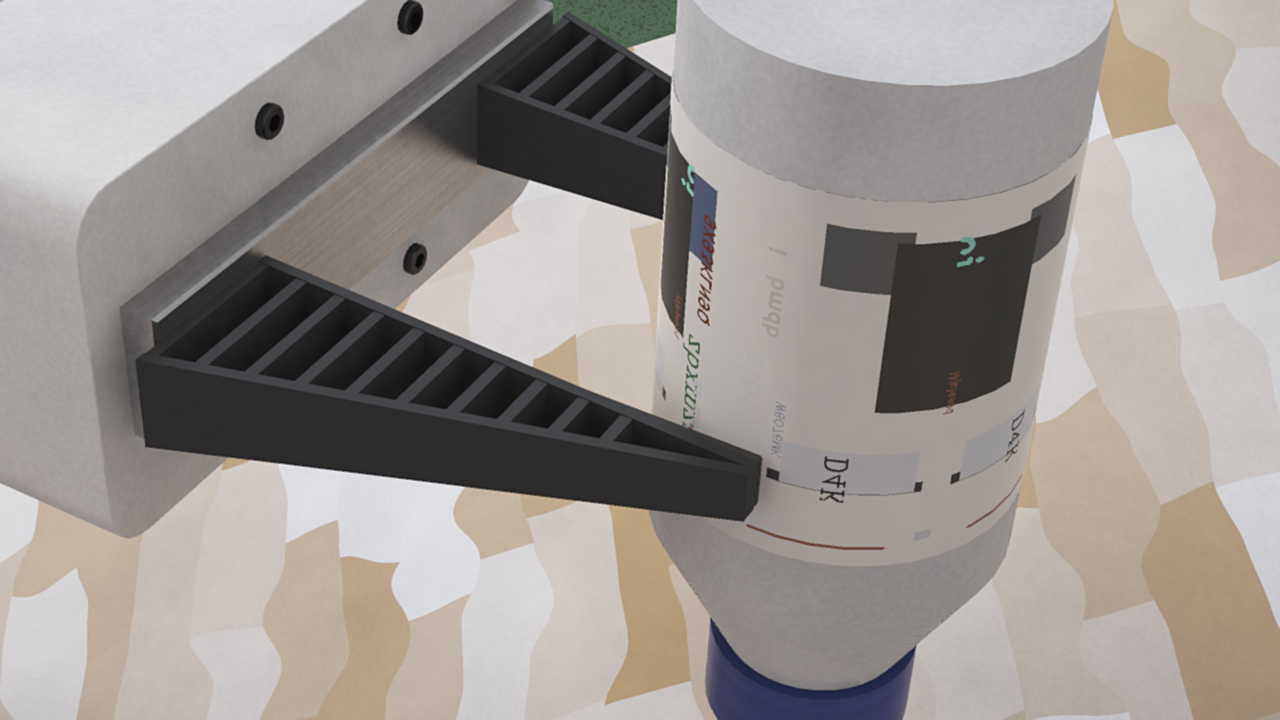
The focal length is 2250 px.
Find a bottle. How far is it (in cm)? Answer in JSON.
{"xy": [862, 317], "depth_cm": 26.1}
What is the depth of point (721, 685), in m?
0.32
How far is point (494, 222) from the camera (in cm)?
63.0
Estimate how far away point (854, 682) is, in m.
0.31
